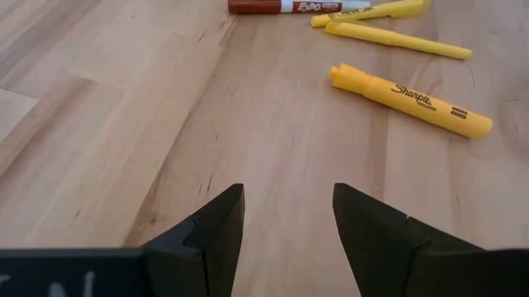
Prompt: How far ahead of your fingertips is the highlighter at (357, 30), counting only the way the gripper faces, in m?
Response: 0.163 m

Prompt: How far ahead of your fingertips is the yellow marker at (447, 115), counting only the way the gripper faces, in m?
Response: 0.097 m

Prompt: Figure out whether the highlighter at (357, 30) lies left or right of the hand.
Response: right

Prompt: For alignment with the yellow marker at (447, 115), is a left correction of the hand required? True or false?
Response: false

